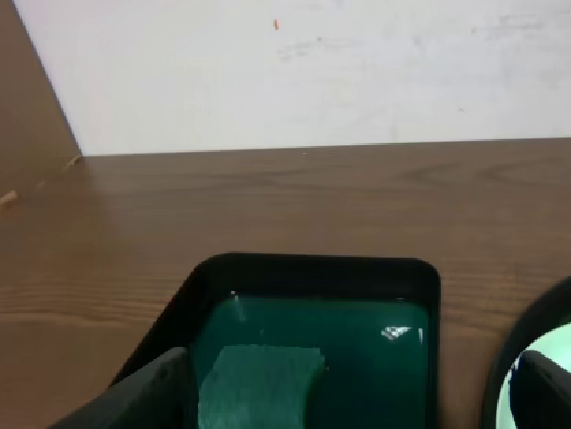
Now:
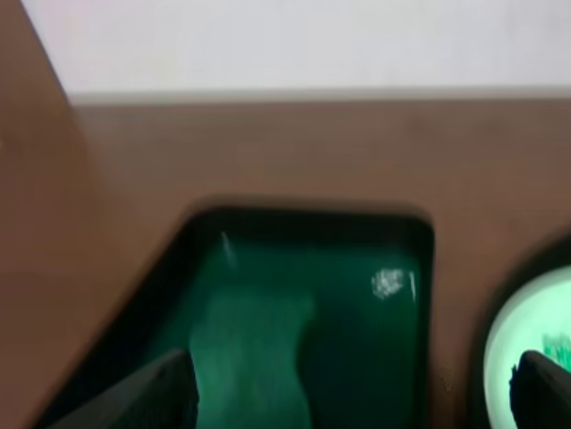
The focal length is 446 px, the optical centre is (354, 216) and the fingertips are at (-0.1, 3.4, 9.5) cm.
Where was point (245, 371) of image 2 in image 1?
out of view
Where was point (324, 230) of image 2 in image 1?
[331, 279]
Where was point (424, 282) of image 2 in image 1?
[431, 331]
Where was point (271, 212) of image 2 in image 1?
[278, 262]
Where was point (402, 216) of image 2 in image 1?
[408, 261]
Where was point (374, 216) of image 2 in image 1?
[381, 265]
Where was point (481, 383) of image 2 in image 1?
out of view
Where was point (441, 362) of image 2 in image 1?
[453, 416]
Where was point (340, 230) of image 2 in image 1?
[347, 279]
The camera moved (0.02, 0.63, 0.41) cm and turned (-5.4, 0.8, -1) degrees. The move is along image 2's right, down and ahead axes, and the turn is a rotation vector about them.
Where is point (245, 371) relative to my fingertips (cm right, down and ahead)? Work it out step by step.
Match in image 1: out of view, so can't triangulate
Depth: about 26.6 cm
Right of the camera = (x - centre x) * depth / focal length = (245 - 354) * 26.6 / 446 = -6.5 cm
Down from the camera = (y - centre y) * depth / focal length = (371 - 216) * 26.6 / 446 = 9.2 cm
Offset = (right, down, depth) - fingertips = (-6.5, 9.2, 26.6) - (-0.1, 3.4, 9.5) = (-6.4, 5.8, 17.1) cm
Between the fingers? no
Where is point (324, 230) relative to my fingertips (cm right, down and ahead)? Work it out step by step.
Match in image 1: (331, 279)
Lens distortion: small
Corrected for the turn = (331, 279) rotated by (5.4, -0.8, 1) degrees = (324, 236)
Shift in y = 236 - 230 = 6 px, too small to triangulate
Depth: about 34.2 cm
Right of the camera = (x - centre x) * depth / focal length = (324 - 354) * 34.2 / 446 = -2.3 cm
Down from the camera = (y - centre y) * depth / focal length = (230 - 216) * 34.2 / 446 = 1.1 cm
Offset = (right, down, depth) - fingertips = (-2.3, 1.1, 34.2) - (-0.1, 3.4, 9.5) = (-2.2, -2.3, 24.7) cm
Between the fingers? no
